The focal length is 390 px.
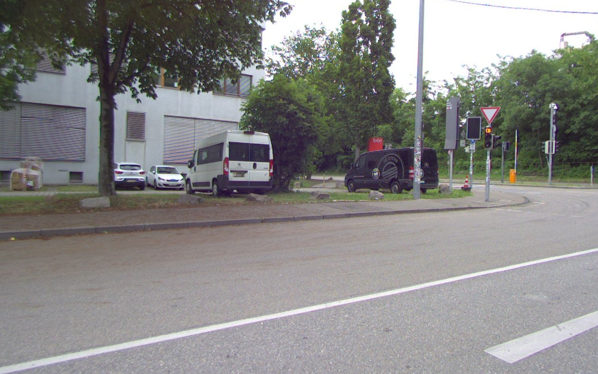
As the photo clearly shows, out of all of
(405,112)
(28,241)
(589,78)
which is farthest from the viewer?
(405,112)

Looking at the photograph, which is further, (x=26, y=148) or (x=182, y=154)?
(x=182, y=154)

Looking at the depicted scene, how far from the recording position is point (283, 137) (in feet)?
59.8

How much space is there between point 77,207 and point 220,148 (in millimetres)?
5044

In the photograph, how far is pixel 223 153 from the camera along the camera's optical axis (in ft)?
45.5

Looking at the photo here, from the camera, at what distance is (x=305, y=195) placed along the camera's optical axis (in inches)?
589

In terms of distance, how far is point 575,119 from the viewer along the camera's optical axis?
35.5 m

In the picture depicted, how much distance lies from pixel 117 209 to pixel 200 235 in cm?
379

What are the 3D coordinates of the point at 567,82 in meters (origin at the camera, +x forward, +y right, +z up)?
(35.83, 25.14, 9.37)

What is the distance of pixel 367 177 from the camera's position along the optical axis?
21367 millimetres

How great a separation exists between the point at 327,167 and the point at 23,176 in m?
54.5

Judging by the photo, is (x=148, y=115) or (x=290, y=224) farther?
(x=148, y=115)

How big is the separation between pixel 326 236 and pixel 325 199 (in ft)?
20.4

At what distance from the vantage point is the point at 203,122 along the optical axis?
29.7m

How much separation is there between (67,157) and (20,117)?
3425 mm

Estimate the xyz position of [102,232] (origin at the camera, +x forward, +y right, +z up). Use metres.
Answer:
(8.26, -4.18, -0.93)

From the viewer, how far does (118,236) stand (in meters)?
7.84

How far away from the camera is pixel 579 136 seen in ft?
118

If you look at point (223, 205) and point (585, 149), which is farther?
point (585, 149)

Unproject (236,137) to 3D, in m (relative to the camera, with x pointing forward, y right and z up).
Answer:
(14.20, -2.32, 1.78)

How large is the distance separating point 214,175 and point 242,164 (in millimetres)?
1129

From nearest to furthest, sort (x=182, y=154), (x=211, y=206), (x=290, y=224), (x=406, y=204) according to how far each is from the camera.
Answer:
(x=290, y=224)
(x=211, y=206)
(x=406, y=204)
(x=182, y=154)

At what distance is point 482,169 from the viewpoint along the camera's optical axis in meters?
44.7
